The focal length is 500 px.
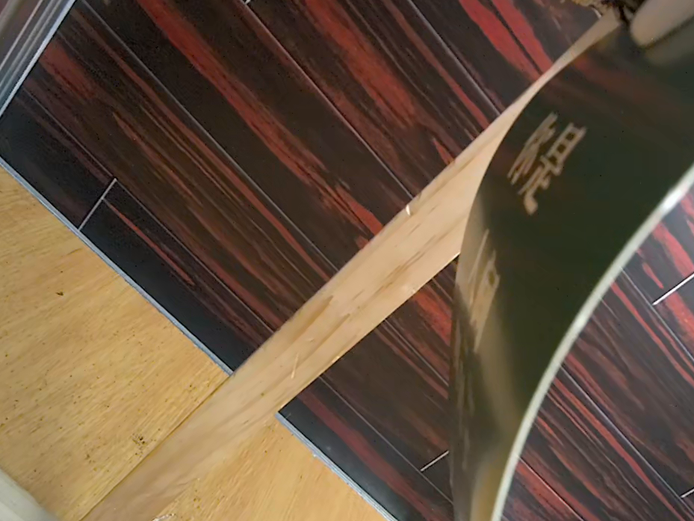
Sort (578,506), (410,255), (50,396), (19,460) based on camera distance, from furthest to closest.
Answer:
(578,506), (50,396), (19,460), (410,255)

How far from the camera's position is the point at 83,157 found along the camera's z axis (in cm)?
56.2

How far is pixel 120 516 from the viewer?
31.6 centimetres

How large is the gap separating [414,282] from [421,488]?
1.573 feet

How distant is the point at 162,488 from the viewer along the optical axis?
0.295 meters

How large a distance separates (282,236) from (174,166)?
0.386 ft

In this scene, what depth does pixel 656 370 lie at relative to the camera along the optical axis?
469 millimetres

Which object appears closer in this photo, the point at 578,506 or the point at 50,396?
the point at 50,396

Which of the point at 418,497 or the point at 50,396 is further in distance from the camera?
the point at 418,497

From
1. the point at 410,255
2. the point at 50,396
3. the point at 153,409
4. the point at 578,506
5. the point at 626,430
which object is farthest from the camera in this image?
the point at 578,506

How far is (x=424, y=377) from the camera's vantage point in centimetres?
54.8

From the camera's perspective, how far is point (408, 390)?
0.559 meters

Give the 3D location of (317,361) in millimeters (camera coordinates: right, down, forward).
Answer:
(-11, 44, 238)

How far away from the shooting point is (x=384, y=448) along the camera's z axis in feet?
1.962

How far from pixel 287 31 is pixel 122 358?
0.300 m

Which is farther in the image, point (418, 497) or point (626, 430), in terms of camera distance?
point (418, 497)

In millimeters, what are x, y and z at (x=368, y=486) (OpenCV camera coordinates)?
(32, 262, 624)

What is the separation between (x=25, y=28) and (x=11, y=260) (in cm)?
18.8

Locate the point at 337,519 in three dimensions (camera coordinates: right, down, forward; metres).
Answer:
(-0.005, 0.249, 0.524)

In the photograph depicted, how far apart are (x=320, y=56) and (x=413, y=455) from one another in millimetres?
419

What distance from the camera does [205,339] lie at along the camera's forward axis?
1.989ft

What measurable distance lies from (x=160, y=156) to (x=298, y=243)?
0.150m

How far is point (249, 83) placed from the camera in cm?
48.7
